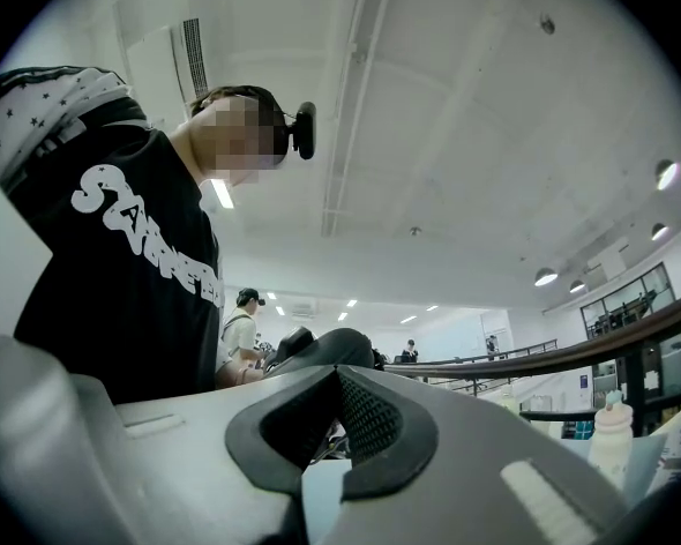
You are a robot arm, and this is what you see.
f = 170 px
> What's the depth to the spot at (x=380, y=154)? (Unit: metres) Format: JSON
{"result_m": 2.23}
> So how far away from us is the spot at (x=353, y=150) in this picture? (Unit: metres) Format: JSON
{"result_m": 2.20}
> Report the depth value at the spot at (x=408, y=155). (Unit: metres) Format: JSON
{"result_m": 2.20}
